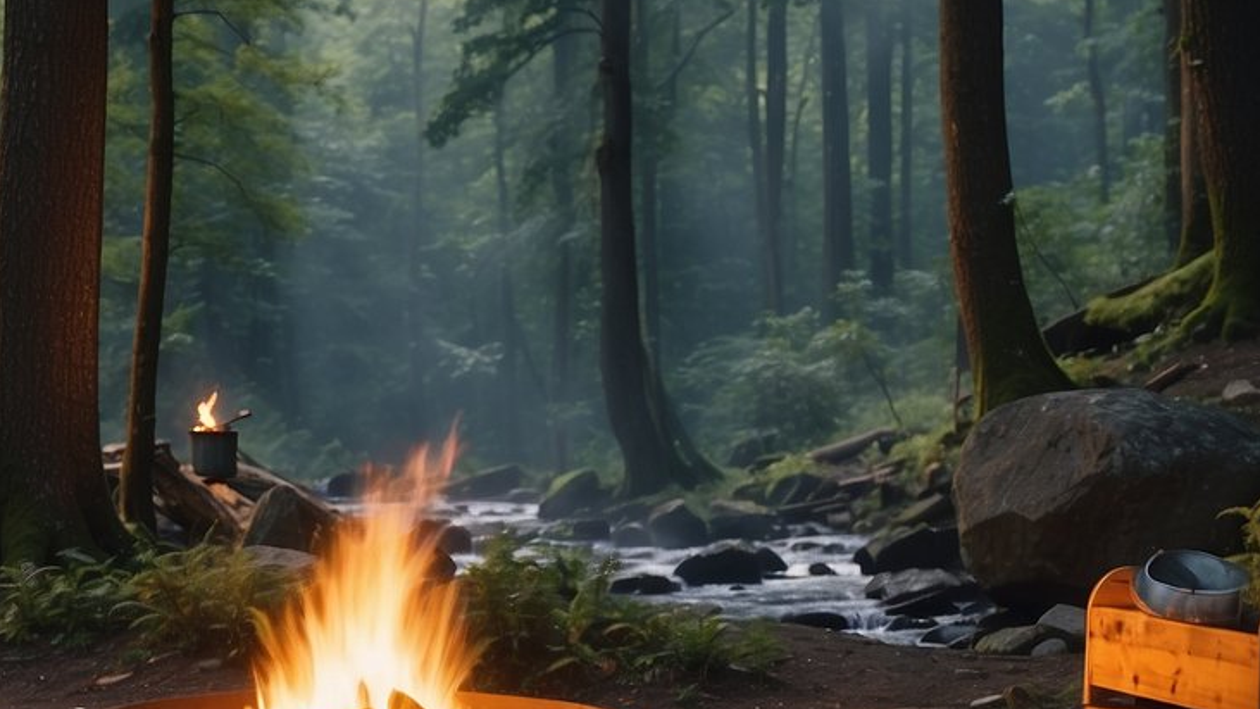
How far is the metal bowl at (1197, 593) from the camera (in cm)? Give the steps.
Edge pixels: (1133, 578), (1245, 593)
Real size ≈ 35.4 cm
Apparent size = sqrt((1245 - 1133)^2 + (593 - 578)^2) = 113 px
Focal length ≈ 1700 px
Distance from the camera = focal length * real size / apparent size = 1700 * 35.4 / 113 = 532.6 cm
